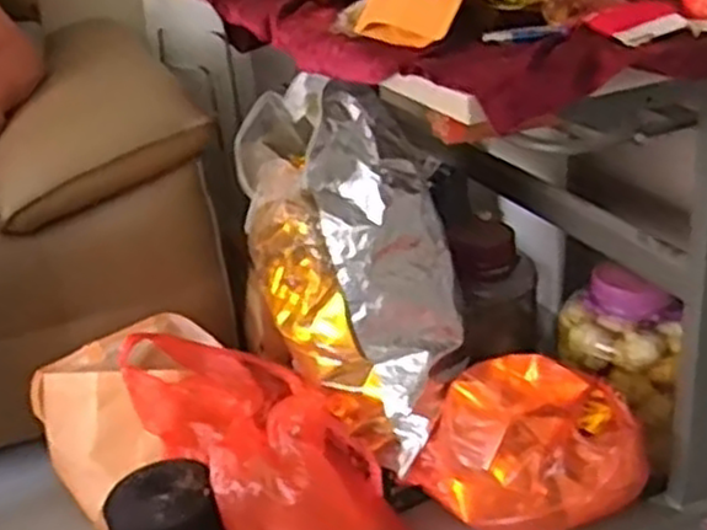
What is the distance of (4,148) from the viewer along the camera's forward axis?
1475 millimetres

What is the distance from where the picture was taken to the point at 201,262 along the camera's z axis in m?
1.45

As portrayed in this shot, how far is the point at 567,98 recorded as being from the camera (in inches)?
29.92

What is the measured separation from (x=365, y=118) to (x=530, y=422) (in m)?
0.44

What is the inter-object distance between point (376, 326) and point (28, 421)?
0.65 meters

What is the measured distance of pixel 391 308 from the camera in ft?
3.85

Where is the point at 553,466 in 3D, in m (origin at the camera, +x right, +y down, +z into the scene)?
(0.249, 0.251, 1.088)

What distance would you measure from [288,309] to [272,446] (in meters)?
0.20

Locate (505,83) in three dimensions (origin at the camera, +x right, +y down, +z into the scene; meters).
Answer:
(0.131, -0.156, 0.755)

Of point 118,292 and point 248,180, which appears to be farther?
point 118,292

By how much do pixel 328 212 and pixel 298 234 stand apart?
60 millimetres

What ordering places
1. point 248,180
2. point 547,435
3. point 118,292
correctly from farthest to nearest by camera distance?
point 118,292
point 248,180
point 547,435

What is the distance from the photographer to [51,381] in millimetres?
1366

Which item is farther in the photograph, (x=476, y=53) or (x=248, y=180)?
(x=248, y=180)

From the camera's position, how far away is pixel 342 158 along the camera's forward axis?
1160 millimetres

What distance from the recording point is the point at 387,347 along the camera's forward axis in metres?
1.18

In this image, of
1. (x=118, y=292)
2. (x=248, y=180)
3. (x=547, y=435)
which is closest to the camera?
(x=547, y=435)

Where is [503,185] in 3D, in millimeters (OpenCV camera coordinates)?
(268, -143, 1568)

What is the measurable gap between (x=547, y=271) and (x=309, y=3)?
731mm

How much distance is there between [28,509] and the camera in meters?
1.35

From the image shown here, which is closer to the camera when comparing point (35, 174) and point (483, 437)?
point (483, 437)

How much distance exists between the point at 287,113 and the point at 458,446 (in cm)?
54.7

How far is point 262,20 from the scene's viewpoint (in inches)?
47.21
